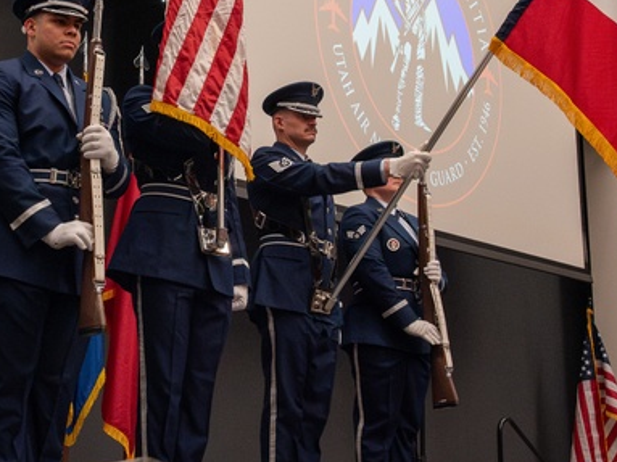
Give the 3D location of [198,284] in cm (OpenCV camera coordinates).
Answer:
(-27, 13, 278)

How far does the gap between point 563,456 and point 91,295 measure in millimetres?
5096

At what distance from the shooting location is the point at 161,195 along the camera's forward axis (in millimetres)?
2873

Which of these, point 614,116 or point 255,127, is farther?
point 255,127

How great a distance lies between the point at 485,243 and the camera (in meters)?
5.43

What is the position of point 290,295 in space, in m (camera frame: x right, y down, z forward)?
(-0.05, 0.18, 3.17)

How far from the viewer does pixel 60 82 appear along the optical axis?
2.61 meters

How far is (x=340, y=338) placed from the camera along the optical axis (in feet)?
12.0

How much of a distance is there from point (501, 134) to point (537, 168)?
36 cm

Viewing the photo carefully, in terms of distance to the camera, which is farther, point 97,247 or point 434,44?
point 434,44

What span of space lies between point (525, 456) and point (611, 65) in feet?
14.0

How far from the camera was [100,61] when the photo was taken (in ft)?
8.76

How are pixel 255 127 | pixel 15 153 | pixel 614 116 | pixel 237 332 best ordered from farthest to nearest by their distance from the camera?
pixel 237 332, pixel 255 127, pixel 614 116, pixel 15 153

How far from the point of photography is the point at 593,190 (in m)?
7.21

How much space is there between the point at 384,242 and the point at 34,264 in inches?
65.3

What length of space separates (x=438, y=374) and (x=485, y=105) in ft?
7.49

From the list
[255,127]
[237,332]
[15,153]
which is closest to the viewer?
[15,153]

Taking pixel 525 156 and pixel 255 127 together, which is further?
pixel 525 156

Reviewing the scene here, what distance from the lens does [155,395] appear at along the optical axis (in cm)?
274

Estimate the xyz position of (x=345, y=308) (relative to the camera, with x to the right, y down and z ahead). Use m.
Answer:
(0.11, 0.24, 3.65)

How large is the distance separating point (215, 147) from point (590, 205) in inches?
177

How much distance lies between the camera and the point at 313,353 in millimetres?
3259

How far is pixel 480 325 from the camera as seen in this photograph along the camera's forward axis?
6.53 metres
